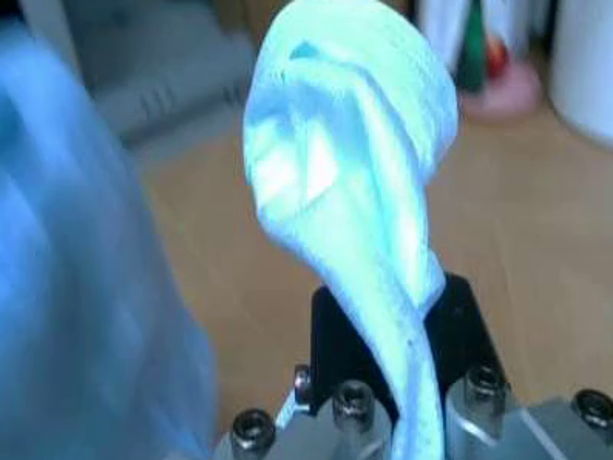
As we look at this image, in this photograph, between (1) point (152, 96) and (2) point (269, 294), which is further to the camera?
(1) point (152, 96)

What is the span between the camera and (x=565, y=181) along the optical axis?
0.881 m

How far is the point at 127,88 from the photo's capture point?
1.050 metres

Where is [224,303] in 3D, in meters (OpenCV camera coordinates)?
(-0.125, 0.085, 0.762)

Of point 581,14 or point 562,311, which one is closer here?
point 562,311

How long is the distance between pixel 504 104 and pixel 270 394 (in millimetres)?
724

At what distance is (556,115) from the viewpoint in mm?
1041

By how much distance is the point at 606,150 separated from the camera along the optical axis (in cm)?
93.4

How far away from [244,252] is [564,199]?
1.830ft

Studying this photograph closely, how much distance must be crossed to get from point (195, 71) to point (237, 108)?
0.398 ft

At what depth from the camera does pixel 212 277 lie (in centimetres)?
80.7

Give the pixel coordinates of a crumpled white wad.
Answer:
[348, 169]

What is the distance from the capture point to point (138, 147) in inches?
43.35

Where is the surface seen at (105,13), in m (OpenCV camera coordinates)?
(-0.701, -0.567, 1.787)

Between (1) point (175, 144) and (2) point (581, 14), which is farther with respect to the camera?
(1) point (175, 144)

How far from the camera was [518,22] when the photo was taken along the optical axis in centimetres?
119.0

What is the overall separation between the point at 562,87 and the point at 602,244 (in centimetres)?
34.8

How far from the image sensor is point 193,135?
1.143m
